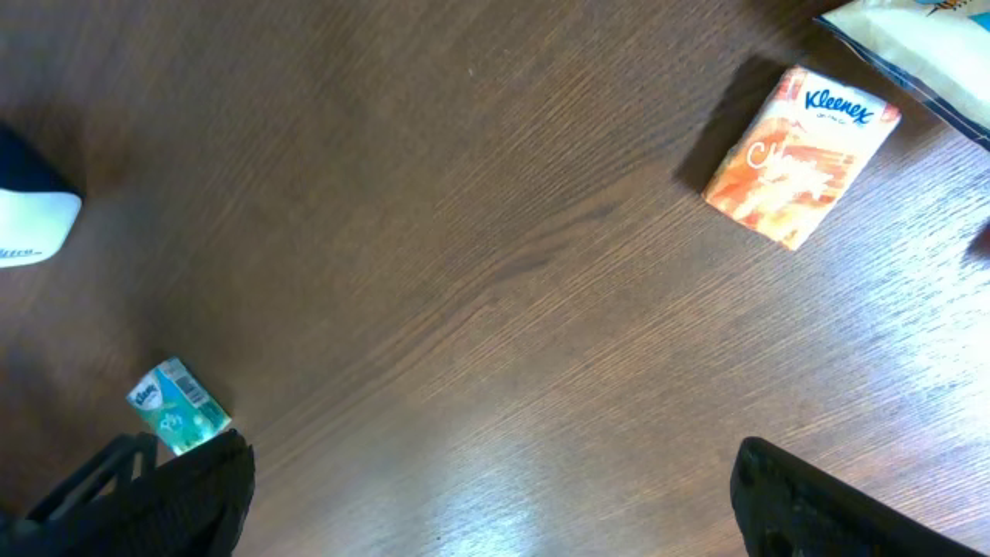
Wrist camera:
> Hey, how wide's the orange barcoded pack in mm? No need to be exact.
Looks like 52 mm.
> In this picture, how far from the camera is the barcode in mm? No need to be exact.
I'd say 430 mm.
